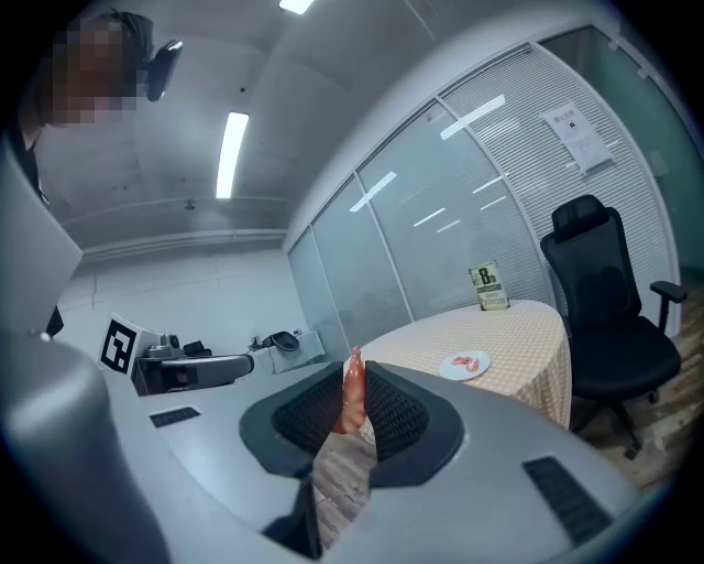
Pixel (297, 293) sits 3.09 metres from the camera.
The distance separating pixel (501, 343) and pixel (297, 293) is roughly 3.09 metres.
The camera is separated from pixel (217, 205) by 2.46 metres.
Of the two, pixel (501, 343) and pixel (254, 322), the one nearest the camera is pixel (501, 343).
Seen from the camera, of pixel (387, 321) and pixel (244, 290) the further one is pixel (244, 290).
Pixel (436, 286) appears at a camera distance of 1.26 metres.
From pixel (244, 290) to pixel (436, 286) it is 2.93 metres.
